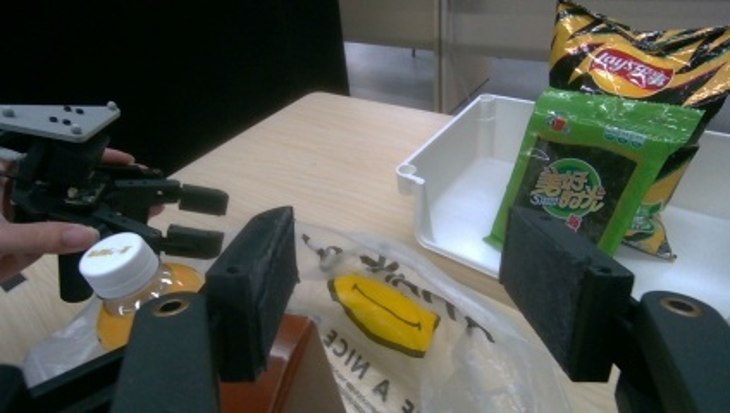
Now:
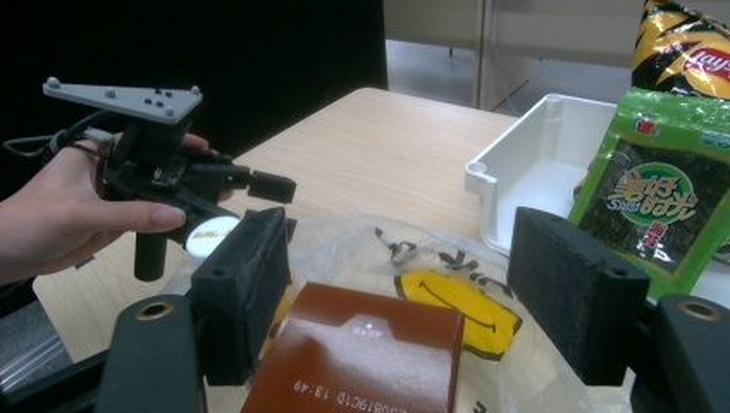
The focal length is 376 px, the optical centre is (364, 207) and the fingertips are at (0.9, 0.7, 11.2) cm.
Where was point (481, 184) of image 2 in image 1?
[411, 186]
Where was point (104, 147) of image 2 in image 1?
[12, 167]
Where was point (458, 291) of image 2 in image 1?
[387, 292]
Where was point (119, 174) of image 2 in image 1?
[29, 195]
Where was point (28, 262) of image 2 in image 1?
out of view
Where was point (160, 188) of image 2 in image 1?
[74, 207]
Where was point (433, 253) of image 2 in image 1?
[354, 257]
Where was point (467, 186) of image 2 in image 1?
[400, 188]
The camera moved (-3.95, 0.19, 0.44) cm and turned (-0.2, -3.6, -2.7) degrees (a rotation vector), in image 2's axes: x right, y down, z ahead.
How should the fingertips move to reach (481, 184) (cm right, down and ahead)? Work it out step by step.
Match in image 1: (411, 186)
Lens distortion: small
Without the rotation = (411, 186) rotated by (0.2, 3.6, 2.7) degrees = (436, 187)
Parallax in x = 436 - 481 = -45 px
Pixels from centre = 436 - 364 = 72 px
Depth = (focal length * move right - pixels from centre * move ahead) / parallax = (376 * (-3.95) - 72 * 0.44) / (-45) = (-1485.2 - 31.68) / (-45) = -1516.88 / (-45) = 33.7 cm
Right of the camera = (x - centre x) * depth / focal length = (481 - 364) * 33.7 / 376 = 10.5 cm
Down from the camera = (y - centre y) * depth / focal length = (184 - 207) * 33.7 / 376 = -2.1 cm
From the fingertips = (right, down, depth) - fingertips = (10.5, -2.1, 33.7) - (0.9, 0.7, 11.2) = (9.6, -2.8, 22.5) cm
Between the fingers? no
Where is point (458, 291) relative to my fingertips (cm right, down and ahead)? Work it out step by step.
Match in image 1: (387, 292)
Lens distortion: small
Without the rotation = (387, 292) rotated by (0.2, 3.6, 2.7) degrees = (407, 293)
Parallax in x = 407 - 458 = -51 px
Pixels from centre = 407 - 364 = 43 px
Depth = (focal length * move right - pixels from centre * move ahead) / parallax = (376 * (-3.95) - 43 * 0.44) / (-51) = (-1485.2 - 18.92) / (-51) = -1504.12 / (-51) = 29.5 cm
Right of the camera = (x - centre x) * depth / focal length = (458 - 364) * 29.5 / 376 = 7.4 cm
Down from the camera = (y - centre y) * depth / focal length = (291 - 207) * 29.5 / 376 = 6.6 cm
From the fingertips = (right, down, depth) - fingertips = (7.4, 6.6, 29.5) - (0.9, 0.7, 11.2) = (6.5, 5.9, 18.3) cm
Between the fingers? no
